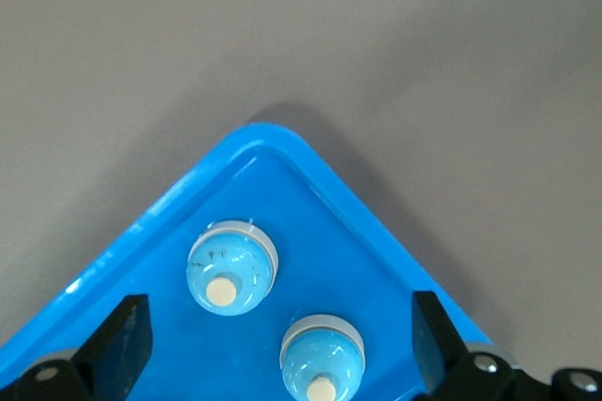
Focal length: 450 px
Query: Along the line the hand is pointing, how far ahead of the fingertips does the blue tray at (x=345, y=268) lie?
Result: 15.7 centimeters
Query: how far left-right is the blue tray relative to the hand
Result: 3.8 centimeters to the right
